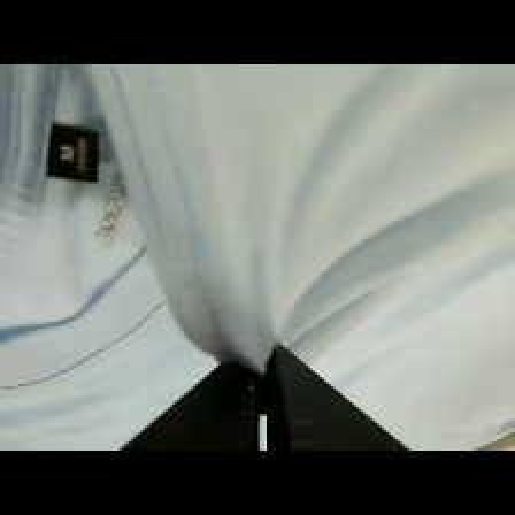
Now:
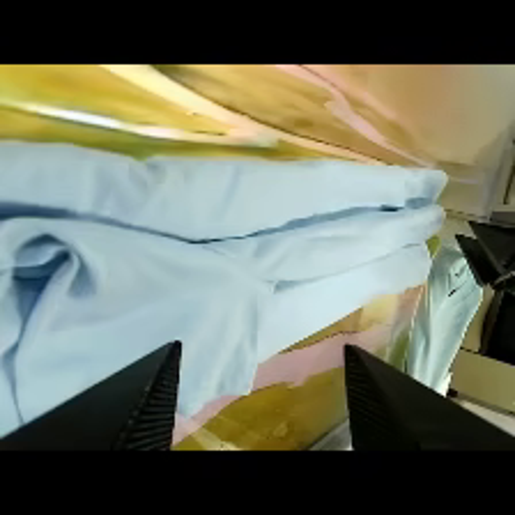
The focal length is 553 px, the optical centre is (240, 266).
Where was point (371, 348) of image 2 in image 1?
out of view
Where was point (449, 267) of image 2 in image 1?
out of view
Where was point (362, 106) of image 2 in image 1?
out of view
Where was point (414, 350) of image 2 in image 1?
out of view
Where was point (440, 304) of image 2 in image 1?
out of view
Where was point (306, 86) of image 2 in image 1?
out of view
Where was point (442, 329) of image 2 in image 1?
out of view
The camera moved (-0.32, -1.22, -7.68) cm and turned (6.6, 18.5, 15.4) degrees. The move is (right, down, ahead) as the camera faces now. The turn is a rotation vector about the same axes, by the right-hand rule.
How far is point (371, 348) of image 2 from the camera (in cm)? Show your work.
In image 1: out of view, so can't triangulate
Estimated depth ≈ 67.6 cm
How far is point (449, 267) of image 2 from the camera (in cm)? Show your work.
In image 1: out of view, so can't triangulate
Estimated depth ≈ 81.2 cm
